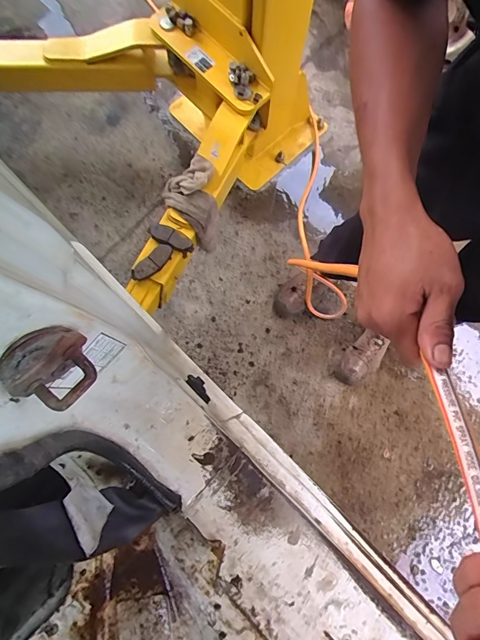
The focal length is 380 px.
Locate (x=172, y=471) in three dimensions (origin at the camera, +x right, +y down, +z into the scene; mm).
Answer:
(-64, 144, 359)

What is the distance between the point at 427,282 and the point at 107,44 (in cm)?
116.1

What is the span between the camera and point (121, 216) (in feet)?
4.322

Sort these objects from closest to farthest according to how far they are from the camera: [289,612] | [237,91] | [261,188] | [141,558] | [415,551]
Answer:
[289,612], [141,558], [237,91], [415,551], [261,188]

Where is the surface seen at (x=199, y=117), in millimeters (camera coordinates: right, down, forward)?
(-151, -749, 1390)

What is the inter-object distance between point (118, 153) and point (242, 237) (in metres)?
0.547

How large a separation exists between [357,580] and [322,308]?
3.108 ft

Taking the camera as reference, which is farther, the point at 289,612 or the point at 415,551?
the point at 415,551

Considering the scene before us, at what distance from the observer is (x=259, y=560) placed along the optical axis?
355mm

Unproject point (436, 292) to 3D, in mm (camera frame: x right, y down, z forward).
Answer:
(151, -21, 288)

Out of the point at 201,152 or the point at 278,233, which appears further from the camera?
the point at 278,233

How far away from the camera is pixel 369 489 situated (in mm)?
1165

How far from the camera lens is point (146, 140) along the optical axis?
137.4cm

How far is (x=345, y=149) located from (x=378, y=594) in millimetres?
1384

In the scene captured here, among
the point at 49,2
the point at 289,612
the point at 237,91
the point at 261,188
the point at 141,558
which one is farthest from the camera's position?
the point at 49,2

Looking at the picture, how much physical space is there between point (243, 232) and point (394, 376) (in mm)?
707

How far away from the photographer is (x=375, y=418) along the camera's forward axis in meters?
1.204

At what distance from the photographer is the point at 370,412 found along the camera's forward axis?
3.965ft

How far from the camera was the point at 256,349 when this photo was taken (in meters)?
1.246

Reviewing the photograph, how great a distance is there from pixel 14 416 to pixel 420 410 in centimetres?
123.8

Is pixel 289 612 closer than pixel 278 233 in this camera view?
Yes

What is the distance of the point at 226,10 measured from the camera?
0.894 m

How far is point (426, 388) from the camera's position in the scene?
4.000ft
